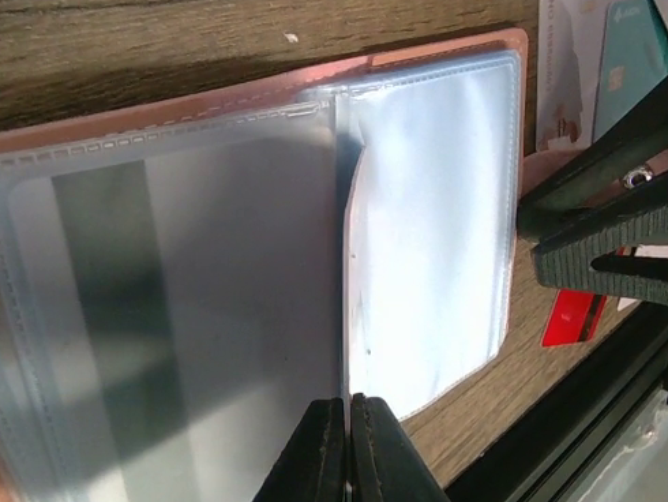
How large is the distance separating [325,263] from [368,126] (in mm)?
31

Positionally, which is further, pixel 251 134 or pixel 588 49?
pixel 588 49

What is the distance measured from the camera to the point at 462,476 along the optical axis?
9.71 inches

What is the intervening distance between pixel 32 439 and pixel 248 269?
0.045 meters

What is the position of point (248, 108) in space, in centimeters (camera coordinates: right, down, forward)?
(-1.5, -2.6, 9.7)

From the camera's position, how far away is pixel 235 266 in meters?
0.102

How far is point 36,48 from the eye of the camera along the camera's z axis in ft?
0.252

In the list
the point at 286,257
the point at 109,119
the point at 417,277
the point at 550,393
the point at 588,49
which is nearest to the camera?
the point at 109,119

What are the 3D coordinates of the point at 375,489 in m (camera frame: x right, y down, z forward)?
(0.005, 0.028, 0.063)

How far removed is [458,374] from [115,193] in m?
0.118

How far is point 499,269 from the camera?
0.163 m

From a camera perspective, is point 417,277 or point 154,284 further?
point 417,277

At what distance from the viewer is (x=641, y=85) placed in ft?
0.660

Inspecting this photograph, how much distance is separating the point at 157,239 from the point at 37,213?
0.062 ft

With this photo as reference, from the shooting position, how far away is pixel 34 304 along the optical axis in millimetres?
81

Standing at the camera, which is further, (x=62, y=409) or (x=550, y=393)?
(x=550, y=393)

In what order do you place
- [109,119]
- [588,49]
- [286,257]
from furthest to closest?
[588,49], [286,257], [109,119]

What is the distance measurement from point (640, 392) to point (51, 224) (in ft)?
1.180

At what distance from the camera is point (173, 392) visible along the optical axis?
0.330 ft

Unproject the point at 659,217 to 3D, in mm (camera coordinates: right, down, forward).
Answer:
(82, -8, 132)

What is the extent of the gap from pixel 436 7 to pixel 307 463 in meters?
0.105

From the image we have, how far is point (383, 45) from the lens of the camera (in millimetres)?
117

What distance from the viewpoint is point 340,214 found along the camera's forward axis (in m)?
0.115
